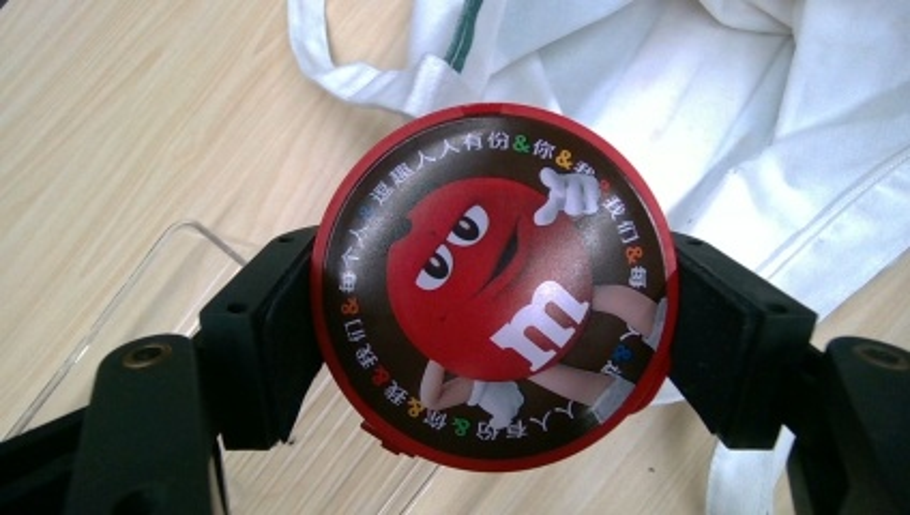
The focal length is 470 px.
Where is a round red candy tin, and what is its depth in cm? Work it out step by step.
Location: (494, 262)
Opposite edges: (314, 287), (674, 287)
Span in the image = 674 - 314 = 360 px
Physical span ≈ 6.3 cm
Distance from the camera = focal length * physical span / span in the image = 470 * 6.3 / 360 = 8.2 cm
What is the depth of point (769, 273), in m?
0.23
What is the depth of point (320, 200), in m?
0.28
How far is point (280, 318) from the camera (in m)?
0.07
